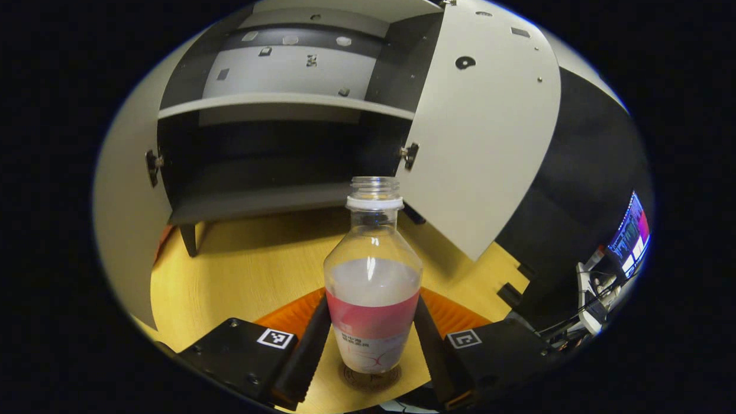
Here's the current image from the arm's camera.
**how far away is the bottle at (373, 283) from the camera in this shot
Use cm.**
roughly 9.0 cm

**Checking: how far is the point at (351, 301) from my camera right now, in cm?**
roughly 9.0 cm

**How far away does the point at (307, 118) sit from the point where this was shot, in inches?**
roughly 16.8 in

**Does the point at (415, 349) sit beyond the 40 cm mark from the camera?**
no

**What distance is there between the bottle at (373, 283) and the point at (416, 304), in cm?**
roughly 5.3 cm

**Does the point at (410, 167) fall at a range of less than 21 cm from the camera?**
no

